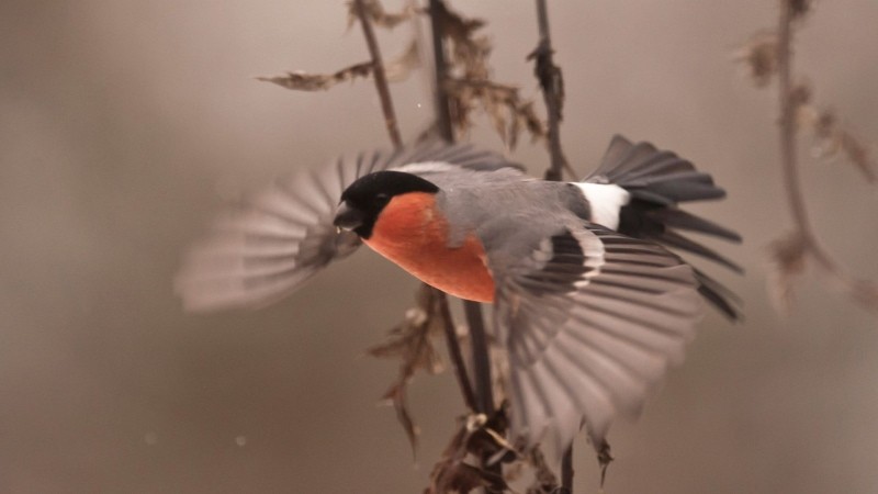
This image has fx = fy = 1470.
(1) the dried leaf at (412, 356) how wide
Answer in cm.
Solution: About 2.6 cm
